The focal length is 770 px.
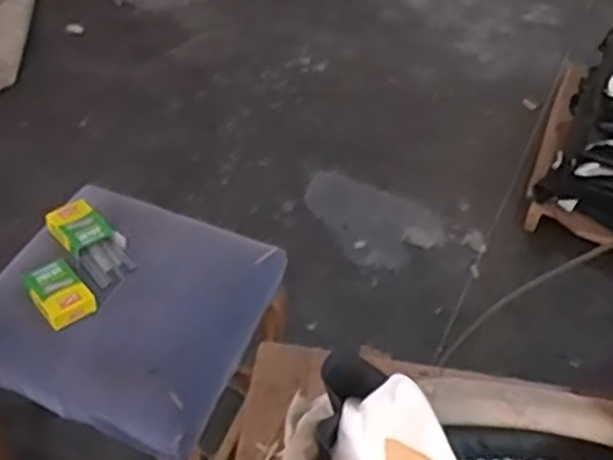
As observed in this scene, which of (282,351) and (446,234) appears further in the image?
(446,234)

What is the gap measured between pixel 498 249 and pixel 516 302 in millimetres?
392

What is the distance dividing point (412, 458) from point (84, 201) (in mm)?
895

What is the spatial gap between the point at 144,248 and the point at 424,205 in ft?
4.77

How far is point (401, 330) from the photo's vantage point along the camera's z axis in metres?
2.29

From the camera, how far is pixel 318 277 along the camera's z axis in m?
2.43

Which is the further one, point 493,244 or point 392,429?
point 493,244

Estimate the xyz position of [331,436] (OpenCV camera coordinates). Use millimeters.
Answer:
(22, 184, 684)

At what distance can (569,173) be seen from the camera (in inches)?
94.23

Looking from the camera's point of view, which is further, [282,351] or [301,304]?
[301,304]

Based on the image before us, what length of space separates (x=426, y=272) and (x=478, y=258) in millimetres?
182

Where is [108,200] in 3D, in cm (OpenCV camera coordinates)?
(-37.6, -5.6, 145.0)

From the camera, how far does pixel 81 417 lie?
4.124ft

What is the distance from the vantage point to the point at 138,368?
123.1 centimetres

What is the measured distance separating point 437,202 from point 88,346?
64.21 inches

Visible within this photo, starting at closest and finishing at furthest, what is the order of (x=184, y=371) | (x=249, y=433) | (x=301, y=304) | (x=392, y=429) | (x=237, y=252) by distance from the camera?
(x=392, y=429), (x=249, y=433), (x=184, y=371), (x=237, y=252), (x=301, y=304)

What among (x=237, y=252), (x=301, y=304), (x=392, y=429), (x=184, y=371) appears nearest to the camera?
(x=392, y=429)

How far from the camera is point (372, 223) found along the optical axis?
8.389ft

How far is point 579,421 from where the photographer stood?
0.75m

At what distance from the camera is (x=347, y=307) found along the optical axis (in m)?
2.36

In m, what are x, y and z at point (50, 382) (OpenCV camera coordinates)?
(-0.428, 0.255, 1.274)

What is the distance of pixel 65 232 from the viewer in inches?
53.27

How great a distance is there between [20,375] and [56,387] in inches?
2.57
